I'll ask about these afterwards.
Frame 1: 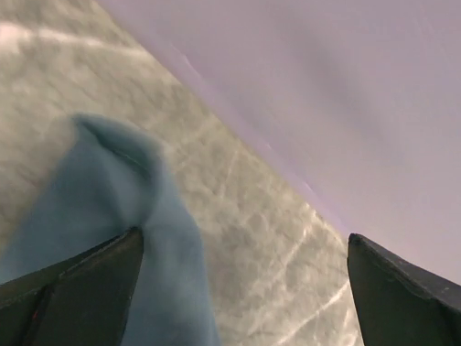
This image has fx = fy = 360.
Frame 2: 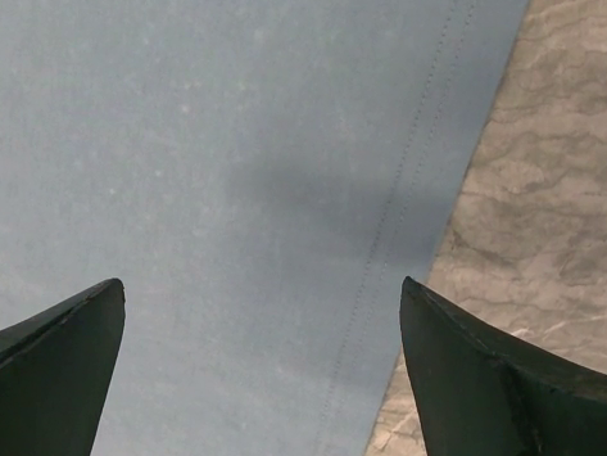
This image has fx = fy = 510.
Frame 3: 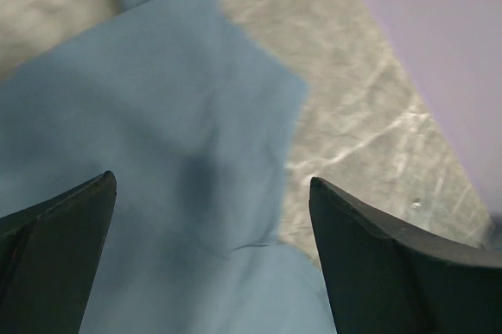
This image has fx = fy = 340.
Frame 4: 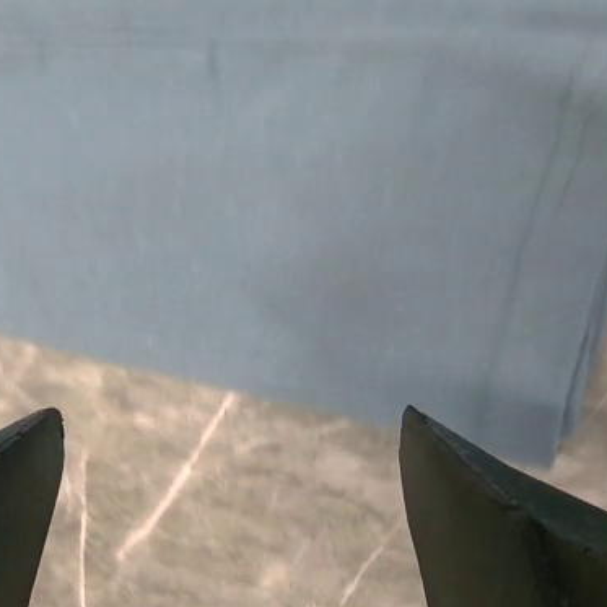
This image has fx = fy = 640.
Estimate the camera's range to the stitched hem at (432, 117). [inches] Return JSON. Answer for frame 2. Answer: {"answer_in": 7.3}
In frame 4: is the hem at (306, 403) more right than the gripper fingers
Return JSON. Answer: {"answer": true}
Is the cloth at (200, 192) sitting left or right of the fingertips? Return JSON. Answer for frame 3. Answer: {"answer": "left"}
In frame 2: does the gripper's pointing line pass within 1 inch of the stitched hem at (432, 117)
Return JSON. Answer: {"answer": false}
